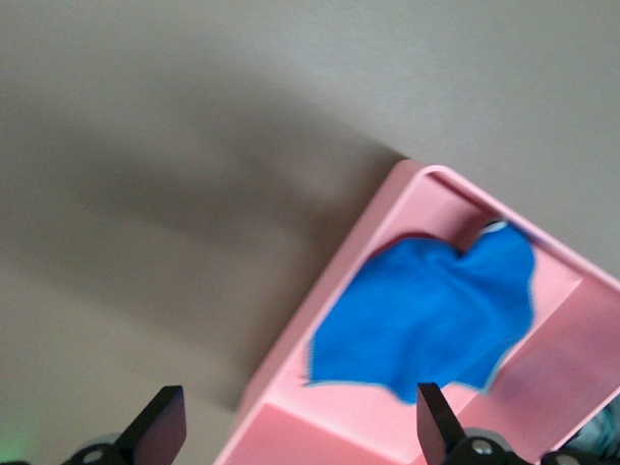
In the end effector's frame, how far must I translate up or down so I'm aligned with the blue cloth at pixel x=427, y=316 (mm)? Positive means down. 35
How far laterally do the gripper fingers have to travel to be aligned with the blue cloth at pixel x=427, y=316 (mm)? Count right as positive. 109
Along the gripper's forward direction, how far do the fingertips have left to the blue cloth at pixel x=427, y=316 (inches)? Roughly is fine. 8
